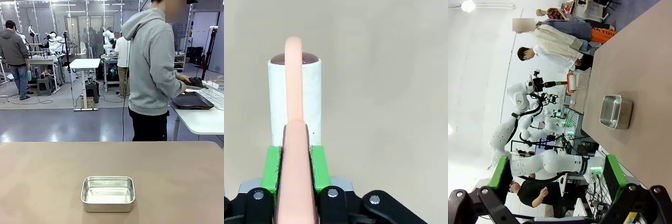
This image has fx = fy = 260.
Query: Looking at this photo, what's the depth of the point at (x=341, y=127)?
[A] 13.8 centimeters
[B] 23.1 centimeters
[C] 38.6 centimeters
[D] 64.4 centimeters
Result: C
Query: Camera distance of the point at (x=426, y=89)?
[A] 20.1 centimeters
[B] 39.9 centimeters
[C] 5.1 centimeters
[D] 10.1 centimeters
Result: B
Query: Camera-to-white roll seen at (x=311, y=97) range?
[A] 19.4 centimeters
[B] 80.0 centimeters
[C] 39.4 centimeters
[D] 9.6 centimeters
Result: A
Query: What's the range from the camera to the point at (x=224, y=77)?
[A] 35.0 centimeters
[B] 70.4 centimeters
[C] 141.5 centimeters
[D] 17.4 centimeters
Result: A
